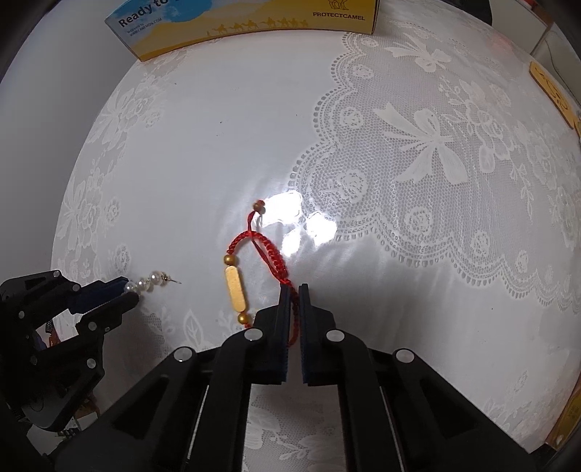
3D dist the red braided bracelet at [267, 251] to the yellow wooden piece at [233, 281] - 2.9 cm.
